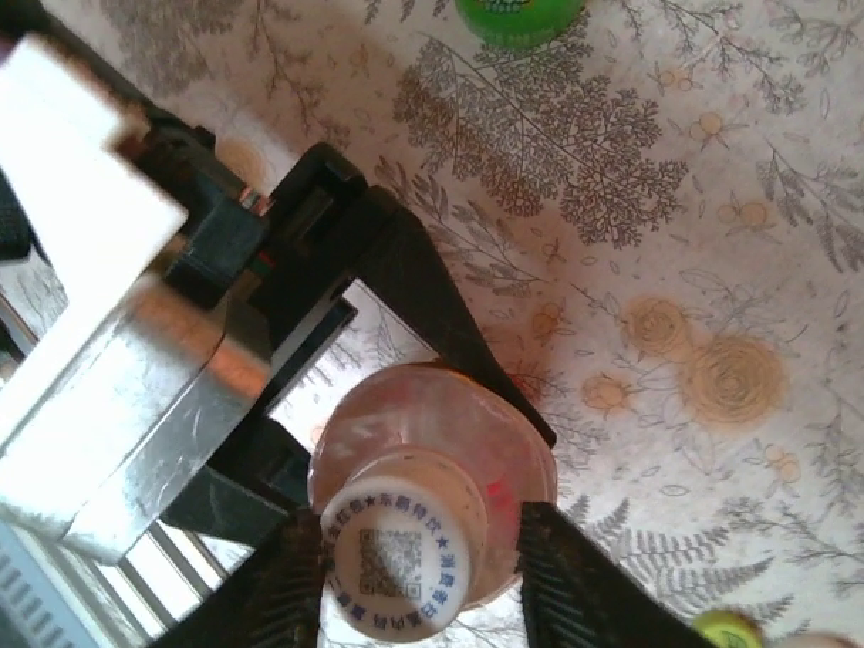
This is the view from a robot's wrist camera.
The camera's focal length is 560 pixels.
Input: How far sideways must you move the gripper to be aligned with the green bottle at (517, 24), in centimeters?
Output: 4.6 cm right.
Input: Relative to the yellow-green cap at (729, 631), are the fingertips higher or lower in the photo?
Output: Higher.
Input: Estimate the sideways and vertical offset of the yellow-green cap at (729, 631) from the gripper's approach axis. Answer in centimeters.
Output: 13.9 cm right and 15.1 cm down.
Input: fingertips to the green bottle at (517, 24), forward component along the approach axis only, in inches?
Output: Approx. 8.7 in.
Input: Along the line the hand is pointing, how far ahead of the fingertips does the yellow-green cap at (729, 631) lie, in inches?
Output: Approx. 3.5 in.
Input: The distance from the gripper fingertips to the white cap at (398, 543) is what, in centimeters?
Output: Approx. 0.6 cm.
